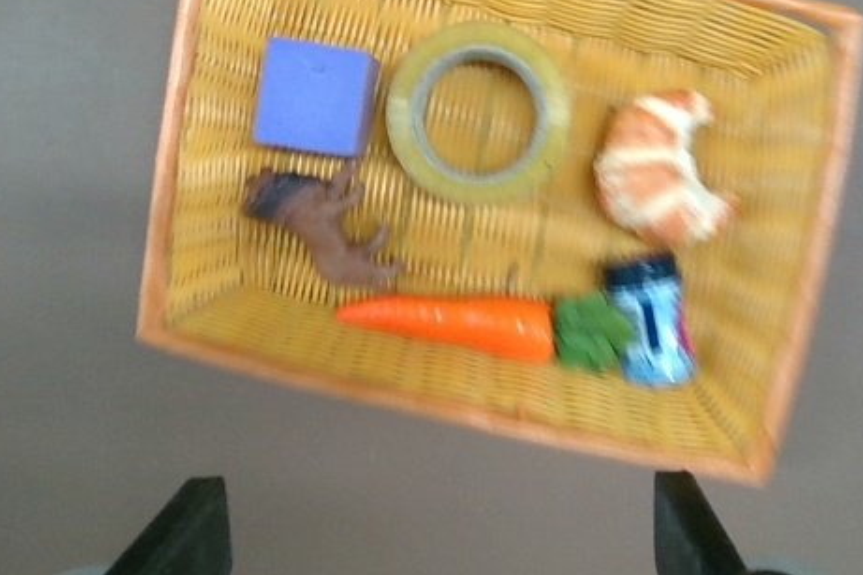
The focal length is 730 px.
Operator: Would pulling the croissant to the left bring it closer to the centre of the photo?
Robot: Yes
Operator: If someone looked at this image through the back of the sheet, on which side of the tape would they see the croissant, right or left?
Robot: Left
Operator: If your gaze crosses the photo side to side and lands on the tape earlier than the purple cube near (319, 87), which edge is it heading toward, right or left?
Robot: Left
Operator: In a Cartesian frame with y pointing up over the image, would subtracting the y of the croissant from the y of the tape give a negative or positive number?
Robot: Positive
